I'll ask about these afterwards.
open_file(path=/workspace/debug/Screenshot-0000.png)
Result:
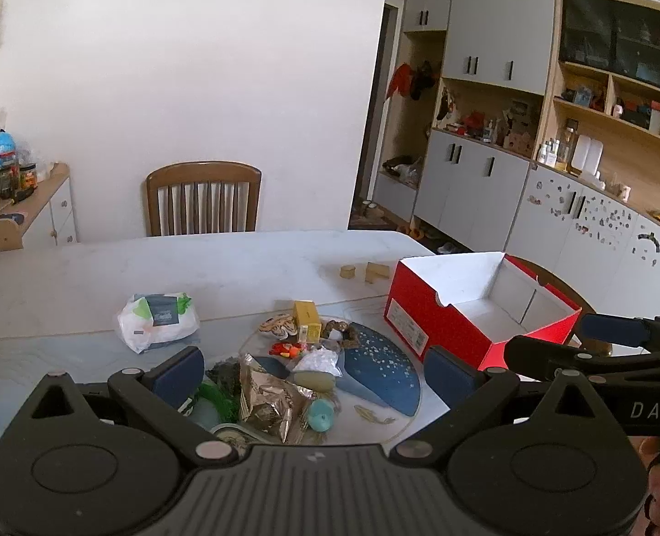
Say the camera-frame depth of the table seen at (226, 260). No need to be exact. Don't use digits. Sixty-five centimetres
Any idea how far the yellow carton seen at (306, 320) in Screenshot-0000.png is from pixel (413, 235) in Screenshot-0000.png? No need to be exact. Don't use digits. Two hundred sixty-three centimetres
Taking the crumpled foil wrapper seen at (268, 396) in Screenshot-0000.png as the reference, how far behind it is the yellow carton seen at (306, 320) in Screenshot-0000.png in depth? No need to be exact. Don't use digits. Fourteen centimetres
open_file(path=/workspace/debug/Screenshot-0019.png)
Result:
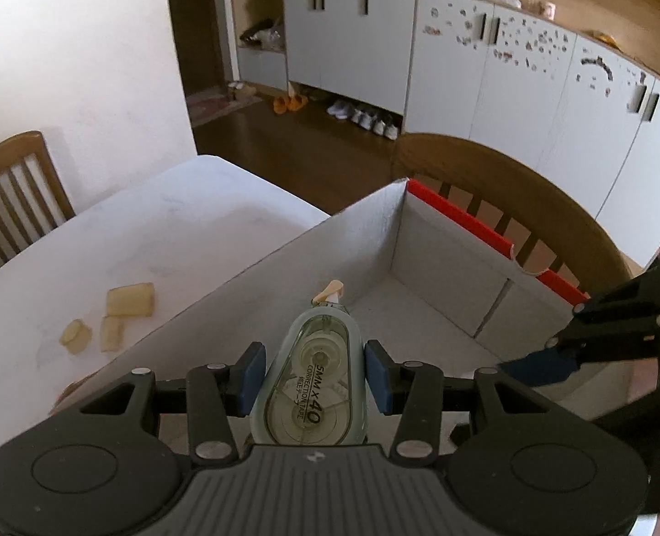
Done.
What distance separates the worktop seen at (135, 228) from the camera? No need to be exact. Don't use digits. Thirty-six centimetres
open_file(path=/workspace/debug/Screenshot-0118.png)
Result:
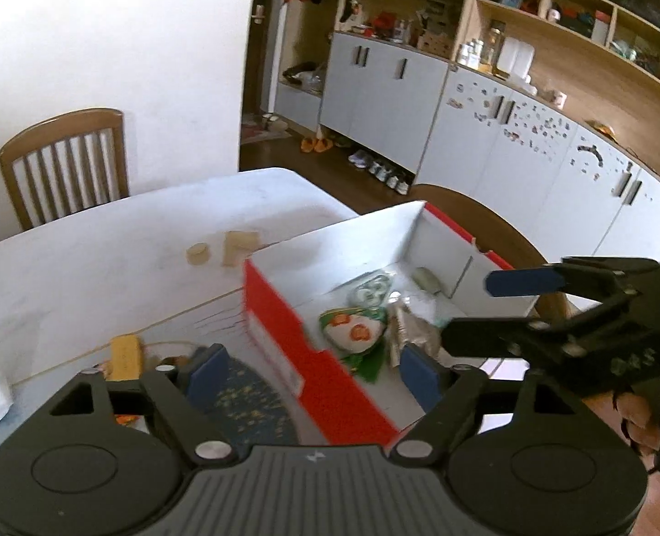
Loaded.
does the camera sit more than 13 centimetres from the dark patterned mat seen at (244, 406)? Yes
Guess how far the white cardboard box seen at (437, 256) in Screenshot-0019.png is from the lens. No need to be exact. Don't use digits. Twenty-six centimetres
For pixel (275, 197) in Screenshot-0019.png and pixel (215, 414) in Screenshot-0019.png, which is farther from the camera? Pixel (275, 197) in Screenshot-0019.png
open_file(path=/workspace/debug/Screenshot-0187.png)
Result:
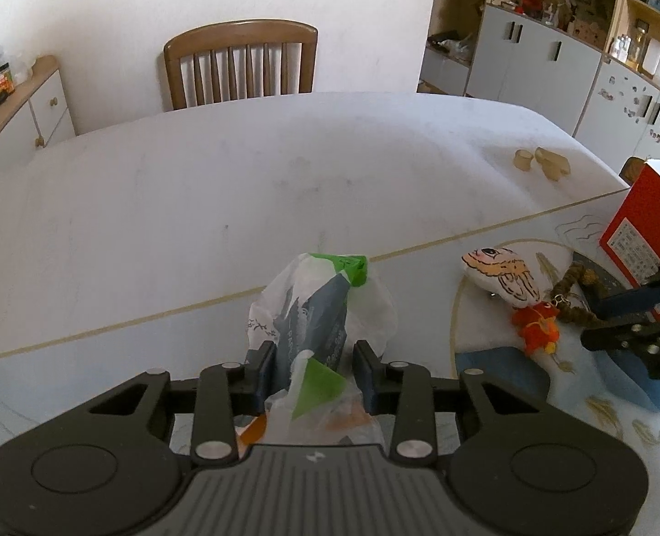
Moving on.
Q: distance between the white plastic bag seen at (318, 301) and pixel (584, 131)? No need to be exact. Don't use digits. Two hundred twenty-seven centimetres
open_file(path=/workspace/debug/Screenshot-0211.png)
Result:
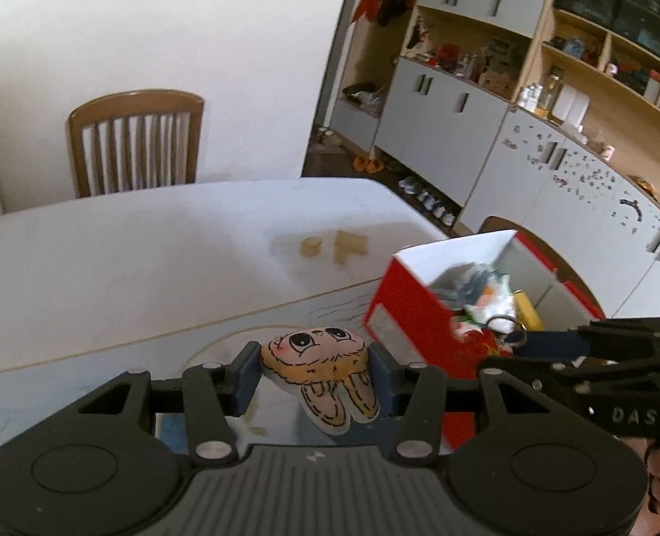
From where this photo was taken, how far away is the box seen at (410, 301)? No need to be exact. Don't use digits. Thirty-four centimetres
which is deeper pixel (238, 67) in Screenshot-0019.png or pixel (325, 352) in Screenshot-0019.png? Pixel (238, 67) in Screenshot-0019.png
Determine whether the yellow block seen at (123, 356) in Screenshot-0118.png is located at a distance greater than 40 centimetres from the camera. No
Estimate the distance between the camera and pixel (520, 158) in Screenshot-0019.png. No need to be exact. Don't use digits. One hundred fifty centimetres
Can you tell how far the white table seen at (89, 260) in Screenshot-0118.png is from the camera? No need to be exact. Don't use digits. Forty-one centimetres
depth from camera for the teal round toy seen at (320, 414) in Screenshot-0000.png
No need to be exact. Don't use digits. Thirty-five centimetres
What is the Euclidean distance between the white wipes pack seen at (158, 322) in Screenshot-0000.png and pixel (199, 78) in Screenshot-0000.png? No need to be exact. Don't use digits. One hundred seven centimetres
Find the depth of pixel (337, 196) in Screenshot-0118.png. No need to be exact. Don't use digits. Two hundred nineteen centimetres
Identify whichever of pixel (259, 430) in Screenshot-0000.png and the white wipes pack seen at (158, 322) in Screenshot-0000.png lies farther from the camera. The white wipes pack seen at (158, 322) in Screenshot-0000.png
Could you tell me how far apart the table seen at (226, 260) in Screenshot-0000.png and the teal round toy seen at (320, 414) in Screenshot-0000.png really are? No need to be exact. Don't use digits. Forty centimetres
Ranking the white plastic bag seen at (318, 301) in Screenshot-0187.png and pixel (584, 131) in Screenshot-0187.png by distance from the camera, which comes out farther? Pixel (584, 131) in Screenshot-0187.png
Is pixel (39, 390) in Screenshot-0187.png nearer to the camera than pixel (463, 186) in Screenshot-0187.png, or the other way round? Pixel (39, 390) in Screenshot-0187.png
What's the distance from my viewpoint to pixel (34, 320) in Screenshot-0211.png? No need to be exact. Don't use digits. Twenty-eight centimetres
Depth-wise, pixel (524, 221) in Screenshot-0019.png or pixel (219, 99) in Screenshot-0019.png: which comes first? Pixel (524, 221) in Screenshot-0019.png
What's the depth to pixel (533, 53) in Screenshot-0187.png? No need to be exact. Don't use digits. One hundred sixty-three centimetres
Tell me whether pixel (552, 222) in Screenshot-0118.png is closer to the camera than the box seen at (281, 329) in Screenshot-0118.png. No
